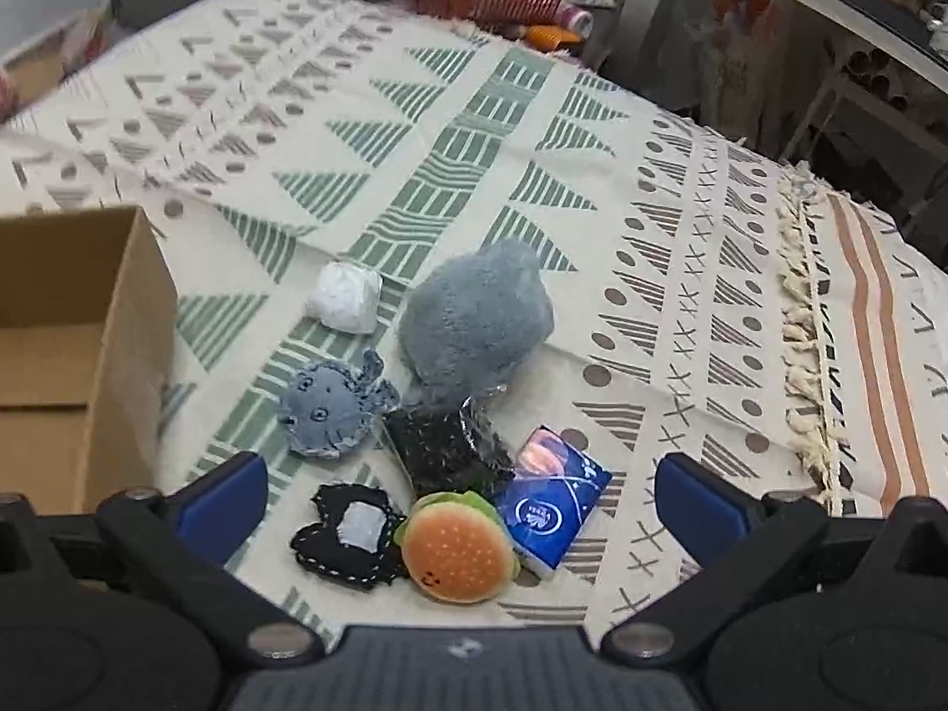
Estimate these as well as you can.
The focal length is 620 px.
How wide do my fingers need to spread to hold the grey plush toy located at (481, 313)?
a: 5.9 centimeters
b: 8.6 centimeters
b
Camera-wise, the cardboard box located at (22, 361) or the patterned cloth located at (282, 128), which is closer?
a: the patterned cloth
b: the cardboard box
b
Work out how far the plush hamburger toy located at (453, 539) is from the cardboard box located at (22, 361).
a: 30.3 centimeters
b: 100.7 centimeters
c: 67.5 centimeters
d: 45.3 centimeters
a
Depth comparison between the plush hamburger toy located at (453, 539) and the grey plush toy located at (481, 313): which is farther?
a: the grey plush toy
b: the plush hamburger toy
a
